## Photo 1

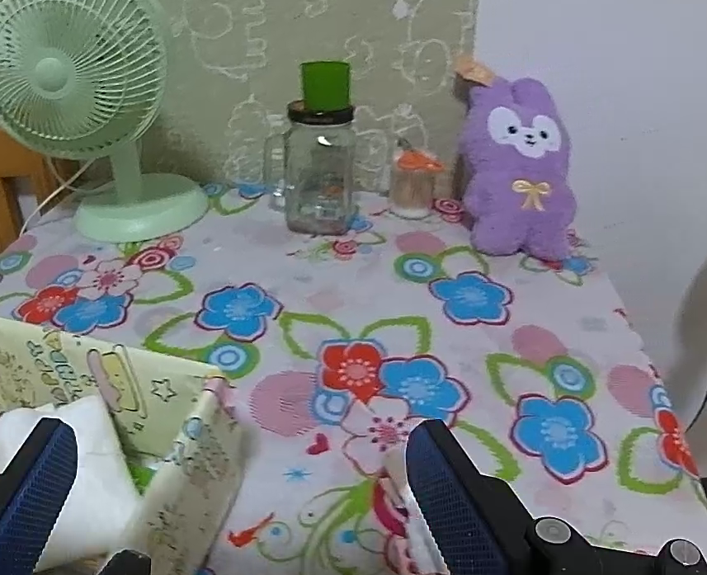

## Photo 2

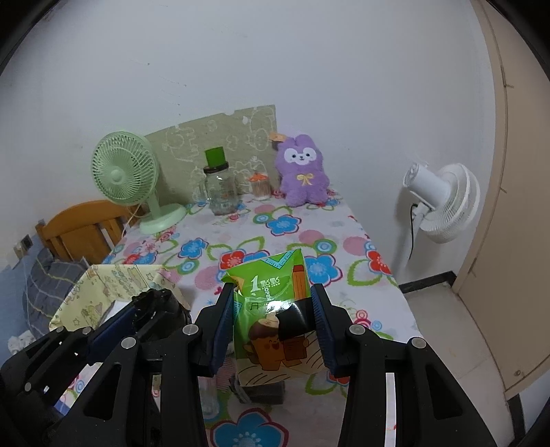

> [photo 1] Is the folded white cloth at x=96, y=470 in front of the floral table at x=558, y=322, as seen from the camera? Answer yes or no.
Yes.
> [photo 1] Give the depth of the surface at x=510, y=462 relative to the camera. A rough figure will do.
About 32 cm.
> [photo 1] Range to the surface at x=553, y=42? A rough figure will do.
About 56 cm.
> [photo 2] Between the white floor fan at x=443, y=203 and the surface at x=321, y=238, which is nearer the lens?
The surface at x=321, y=238.
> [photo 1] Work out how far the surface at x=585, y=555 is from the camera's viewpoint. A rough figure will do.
About 7 cm.
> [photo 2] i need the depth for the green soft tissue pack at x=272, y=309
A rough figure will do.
About 10 cm.
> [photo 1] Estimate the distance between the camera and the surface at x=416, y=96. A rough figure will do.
About 62 cm.
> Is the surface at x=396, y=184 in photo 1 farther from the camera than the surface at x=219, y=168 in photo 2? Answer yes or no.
Yes.
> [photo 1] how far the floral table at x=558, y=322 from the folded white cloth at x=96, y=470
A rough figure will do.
About 41 cm.
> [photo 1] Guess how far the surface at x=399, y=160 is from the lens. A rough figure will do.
About 56 cm.
